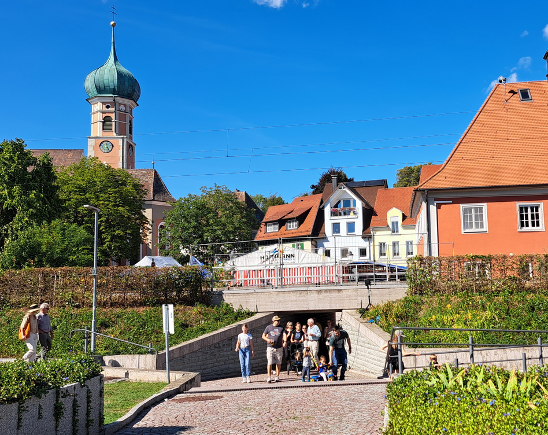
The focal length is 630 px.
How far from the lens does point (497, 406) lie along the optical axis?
6724mm

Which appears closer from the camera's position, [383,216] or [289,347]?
[289,347]

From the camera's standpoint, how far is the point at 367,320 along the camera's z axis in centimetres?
2499

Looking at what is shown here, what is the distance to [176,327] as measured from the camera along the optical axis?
84.9ft

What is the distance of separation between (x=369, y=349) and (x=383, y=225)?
38.6 m

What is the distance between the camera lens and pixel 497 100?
33268 mm

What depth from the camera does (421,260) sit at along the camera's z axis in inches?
1015

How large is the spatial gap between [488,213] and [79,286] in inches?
752

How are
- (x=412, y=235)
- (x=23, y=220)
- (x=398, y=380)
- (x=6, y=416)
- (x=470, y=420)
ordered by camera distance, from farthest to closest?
1. (x=412, y=235)
2. (x=23, y=220)
3. (x=398, y=380)
4. (x=6, y=416)
5. (x=470, y=420)

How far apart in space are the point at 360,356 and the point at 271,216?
164 ft

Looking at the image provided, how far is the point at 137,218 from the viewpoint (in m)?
58.5

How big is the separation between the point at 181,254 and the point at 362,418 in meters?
52.1

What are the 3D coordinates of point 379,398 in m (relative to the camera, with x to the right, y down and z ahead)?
(2.27, 3.88, 13.56)

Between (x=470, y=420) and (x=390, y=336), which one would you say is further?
(x=390, y=336)

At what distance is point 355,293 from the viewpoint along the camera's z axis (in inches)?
1082

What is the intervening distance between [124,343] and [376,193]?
4353 cm

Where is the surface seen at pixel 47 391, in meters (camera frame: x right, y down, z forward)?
(-3.09, 2.38, 8.82)

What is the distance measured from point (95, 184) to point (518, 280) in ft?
136

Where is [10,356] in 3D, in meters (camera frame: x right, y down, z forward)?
(-9.49, 4.99, 23.32)

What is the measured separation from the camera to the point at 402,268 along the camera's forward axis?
29638mm

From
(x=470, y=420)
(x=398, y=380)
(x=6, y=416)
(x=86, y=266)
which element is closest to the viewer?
(x=470, y=420)

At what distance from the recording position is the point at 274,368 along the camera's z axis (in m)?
20.6
